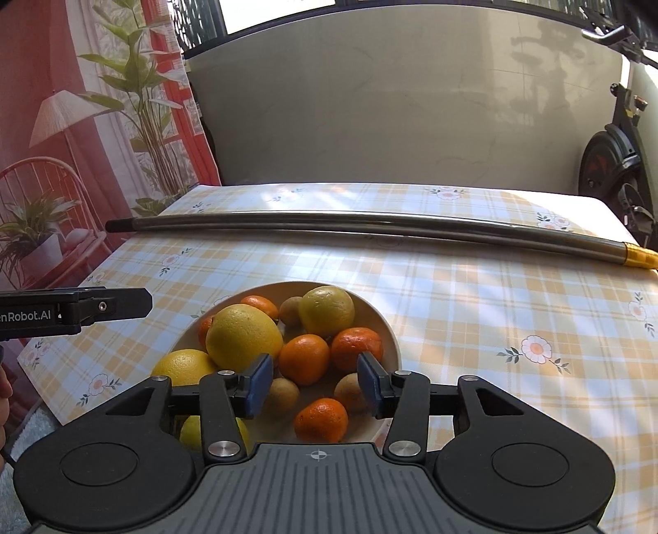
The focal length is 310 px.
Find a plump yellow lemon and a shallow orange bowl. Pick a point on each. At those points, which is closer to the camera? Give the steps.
Plump yellow lemon: pixel (243, 332), depth ≈ 22.4 cm
Shallow orange bowl: pixel (364, 427), depth ≈ 18.1 cm
Depths: 18.1 < 22.4
Closer: shallow orange bowl
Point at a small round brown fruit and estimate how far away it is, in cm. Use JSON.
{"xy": [348, 394], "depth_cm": 18.9}
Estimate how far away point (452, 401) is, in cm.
8.3
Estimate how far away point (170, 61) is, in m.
0.771
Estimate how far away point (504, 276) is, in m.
0.269
